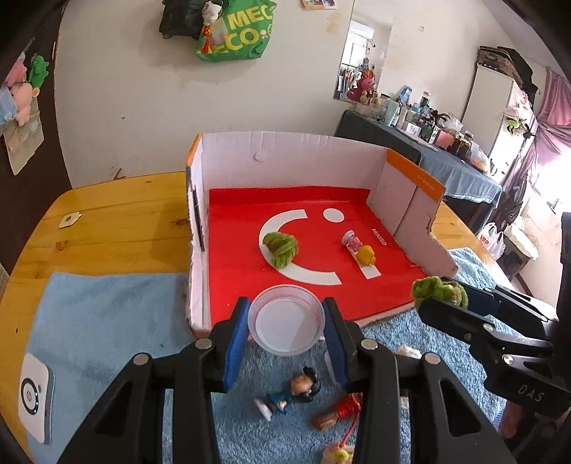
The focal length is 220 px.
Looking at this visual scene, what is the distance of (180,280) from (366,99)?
4.444 feet

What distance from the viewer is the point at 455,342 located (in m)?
0.19

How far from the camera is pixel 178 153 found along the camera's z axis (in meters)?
1.08

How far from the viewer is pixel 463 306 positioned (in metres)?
0.11

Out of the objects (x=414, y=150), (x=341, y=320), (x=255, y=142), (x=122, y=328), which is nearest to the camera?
(x=341, y=320)

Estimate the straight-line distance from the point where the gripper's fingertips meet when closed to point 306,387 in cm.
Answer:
7.0

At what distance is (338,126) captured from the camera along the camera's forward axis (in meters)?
1.23

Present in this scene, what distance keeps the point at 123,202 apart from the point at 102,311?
0.720 ft

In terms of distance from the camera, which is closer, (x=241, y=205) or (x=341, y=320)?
(x=341, y=320)

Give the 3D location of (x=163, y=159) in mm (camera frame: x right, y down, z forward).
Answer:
(-726, -522, 1075)

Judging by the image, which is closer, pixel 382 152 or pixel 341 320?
pixel 341 320

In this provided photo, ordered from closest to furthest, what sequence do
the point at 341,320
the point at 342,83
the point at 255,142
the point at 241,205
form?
the point at 341,320, the point at 255,142, the point at 241,205, the point at 342,83

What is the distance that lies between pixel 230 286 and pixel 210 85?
1163 mm

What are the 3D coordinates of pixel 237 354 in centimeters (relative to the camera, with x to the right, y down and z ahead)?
(-2.1, 4.5, 8.3)

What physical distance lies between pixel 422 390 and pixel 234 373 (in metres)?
0.07

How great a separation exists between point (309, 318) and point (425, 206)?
234 mm

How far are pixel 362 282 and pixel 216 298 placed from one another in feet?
0.51

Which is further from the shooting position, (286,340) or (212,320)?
(212,320)

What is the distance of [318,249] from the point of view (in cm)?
26.7

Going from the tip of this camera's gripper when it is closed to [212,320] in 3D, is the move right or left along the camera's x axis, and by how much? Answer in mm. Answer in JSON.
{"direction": "left", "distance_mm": 64}

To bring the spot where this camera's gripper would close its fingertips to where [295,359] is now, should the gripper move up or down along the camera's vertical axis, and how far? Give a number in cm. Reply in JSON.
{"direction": "down", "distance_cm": 6.0}

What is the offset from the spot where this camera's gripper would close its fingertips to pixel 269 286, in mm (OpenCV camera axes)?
(-16, 3, 84)

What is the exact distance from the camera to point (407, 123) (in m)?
1.00

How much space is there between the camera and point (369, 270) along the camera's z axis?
0.813 ft

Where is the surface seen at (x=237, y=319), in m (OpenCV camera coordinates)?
(-0.023, 0.034, 0.098)

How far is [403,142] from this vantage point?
2.534ft

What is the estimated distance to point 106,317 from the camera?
0.16m
